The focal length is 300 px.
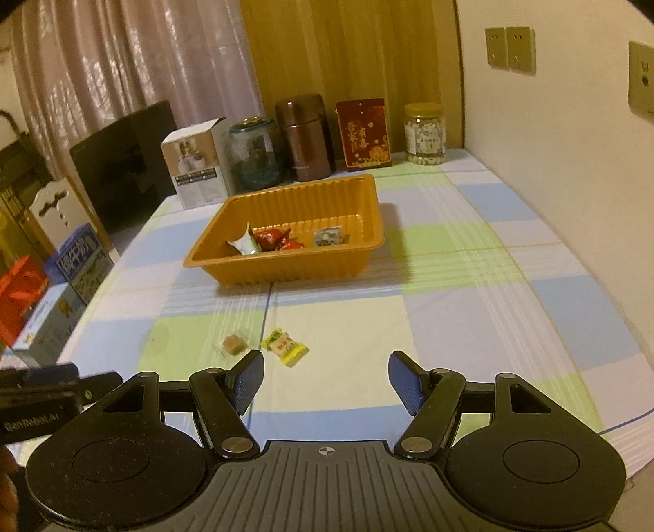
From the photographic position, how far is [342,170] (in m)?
0.691

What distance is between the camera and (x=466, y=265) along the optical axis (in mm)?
390

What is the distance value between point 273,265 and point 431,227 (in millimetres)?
256

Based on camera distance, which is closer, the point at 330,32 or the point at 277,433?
the point at 277,433

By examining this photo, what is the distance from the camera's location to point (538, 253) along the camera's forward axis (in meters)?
0.378

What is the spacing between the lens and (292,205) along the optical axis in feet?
1.740

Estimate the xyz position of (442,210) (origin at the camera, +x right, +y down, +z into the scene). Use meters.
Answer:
(0.202, -0.127, 0.499)

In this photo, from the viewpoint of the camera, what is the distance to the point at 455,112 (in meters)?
0.655

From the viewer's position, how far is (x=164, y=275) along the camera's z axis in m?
0.492

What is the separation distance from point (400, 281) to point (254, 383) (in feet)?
1.009

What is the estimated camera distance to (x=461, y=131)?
0.688m

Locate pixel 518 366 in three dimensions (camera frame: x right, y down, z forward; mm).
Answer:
(198, 86, 263)

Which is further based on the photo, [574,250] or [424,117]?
[424,117]

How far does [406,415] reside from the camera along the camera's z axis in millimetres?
256

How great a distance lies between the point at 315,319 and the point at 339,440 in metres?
0.154

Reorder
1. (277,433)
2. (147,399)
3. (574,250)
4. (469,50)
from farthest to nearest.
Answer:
(469,50) > (574,250) > (277,433) > (147,399)

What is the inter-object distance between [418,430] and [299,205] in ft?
1.646

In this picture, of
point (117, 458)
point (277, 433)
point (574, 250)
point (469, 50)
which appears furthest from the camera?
point (469, 50)

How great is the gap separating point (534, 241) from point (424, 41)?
1.756 ft

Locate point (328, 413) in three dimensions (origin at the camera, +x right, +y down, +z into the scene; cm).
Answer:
(0.2, 12.2, 27.2)

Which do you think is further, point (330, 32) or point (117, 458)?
point (330, 32)

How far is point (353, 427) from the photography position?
0.257 metres

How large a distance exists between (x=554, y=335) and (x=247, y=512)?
362 millimetres
